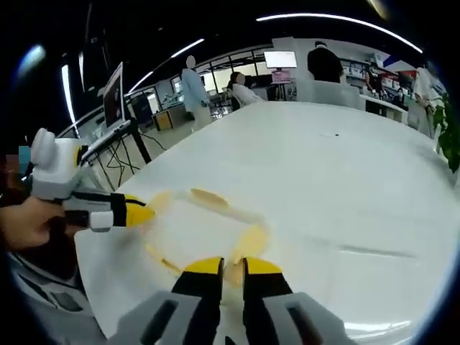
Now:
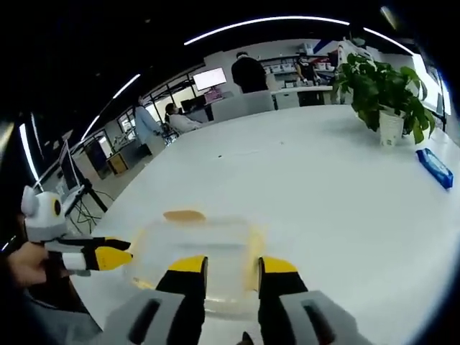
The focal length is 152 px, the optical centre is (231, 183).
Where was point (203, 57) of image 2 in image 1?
[271, 39]
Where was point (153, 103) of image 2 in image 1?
[211, 71]
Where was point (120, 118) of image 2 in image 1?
[173, 80]
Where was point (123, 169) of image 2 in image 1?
[167, 127]
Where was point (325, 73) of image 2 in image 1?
[390, 90]
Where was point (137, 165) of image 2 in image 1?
[183, 127]
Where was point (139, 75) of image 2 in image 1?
[203, 39]
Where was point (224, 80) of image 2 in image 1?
[295, 64]
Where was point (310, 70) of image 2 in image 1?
[378, 82]
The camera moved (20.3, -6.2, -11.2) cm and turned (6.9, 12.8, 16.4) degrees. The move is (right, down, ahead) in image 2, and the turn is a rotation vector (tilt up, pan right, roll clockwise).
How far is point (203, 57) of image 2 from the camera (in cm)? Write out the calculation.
Match in image 1: (271, 39)
Lens distortion: too large to triangulate
Estimated depth ≈ 369.0 cm
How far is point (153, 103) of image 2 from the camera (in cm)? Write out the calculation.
Match in image 1: (211, 71)
Lens distortion: too large to triangulate
Estimated depth ≈ 470.6 cm
